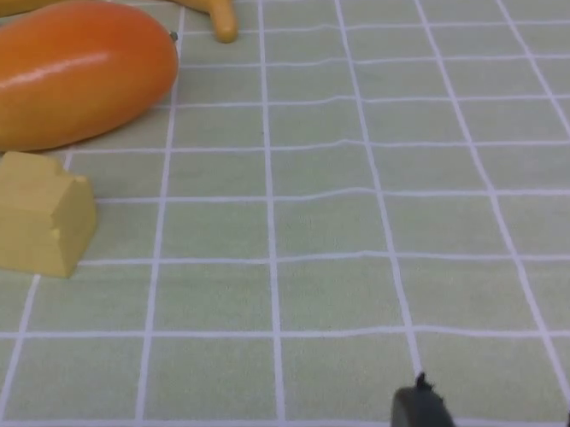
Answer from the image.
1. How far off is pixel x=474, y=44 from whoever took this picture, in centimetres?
45.6 centimetres
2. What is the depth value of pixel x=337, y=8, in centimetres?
49.3 centimetres
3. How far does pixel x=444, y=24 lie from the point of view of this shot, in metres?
0.475 metres
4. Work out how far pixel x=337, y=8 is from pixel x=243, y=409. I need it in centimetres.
30.4 centimetres
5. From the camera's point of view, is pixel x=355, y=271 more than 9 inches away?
Yes
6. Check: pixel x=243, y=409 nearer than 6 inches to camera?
No
